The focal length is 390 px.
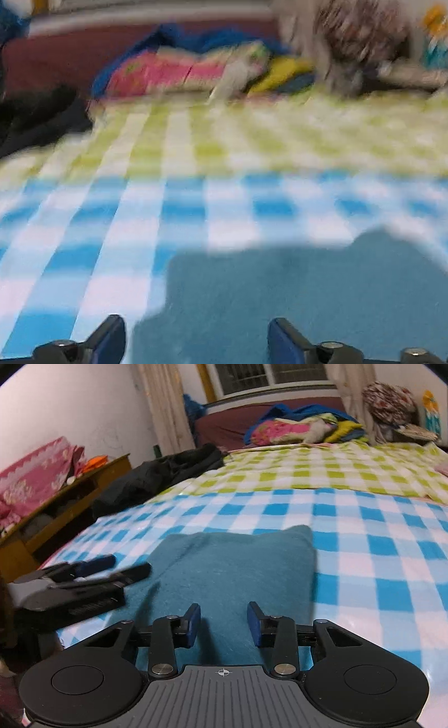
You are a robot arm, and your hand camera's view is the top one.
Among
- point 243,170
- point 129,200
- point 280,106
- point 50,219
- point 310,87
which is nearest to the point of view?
point 50,219

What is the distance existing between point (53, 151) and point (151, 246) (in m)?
0.463

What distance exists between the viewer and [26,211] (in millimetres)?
460

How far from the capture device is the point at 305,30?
6.506ft

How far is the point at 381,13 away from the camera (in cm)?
170.7

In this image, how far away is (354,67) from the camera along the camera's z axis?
1901 millimetres

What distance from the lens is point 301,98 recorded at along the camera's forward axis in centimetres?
124.0

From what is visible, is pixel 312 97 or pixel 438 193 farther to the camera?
pixel 312 97

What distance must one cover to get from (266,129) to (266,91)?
923 mm

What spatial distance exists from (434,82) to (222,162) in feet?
4.061

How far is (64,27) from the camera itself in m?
1.992

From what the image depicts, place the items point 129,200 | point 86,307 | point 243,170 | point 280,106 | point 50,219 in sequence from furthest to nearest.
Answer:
point 280,106
point 243,170
point 129,200
point 50,219
point 86,307

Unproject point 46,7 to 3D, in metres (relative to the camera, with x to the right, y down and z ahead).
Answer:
(-1.048, -1.103, 2.026)

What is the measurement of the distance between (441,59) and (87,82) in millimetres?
1821

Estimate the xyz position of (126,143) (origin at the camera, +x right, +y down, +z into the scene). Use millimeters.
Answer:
(-192, -79, 753)

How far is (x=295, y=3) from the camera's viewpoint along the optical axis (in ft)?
6.339

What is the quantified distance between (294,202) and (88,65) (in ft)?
5.782

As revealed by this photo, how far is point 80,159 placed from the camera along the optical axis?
2.170 feet

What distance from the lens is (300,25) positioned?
6.487ft

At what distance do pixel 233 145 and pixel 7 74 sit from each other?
5.921 feet

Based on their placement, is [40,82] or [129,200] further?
[40,82]

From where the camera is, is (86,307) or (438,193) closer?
(86,307)

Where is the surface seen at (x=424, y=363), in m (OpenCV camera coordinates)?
(0.052, 0.043, 0.080)
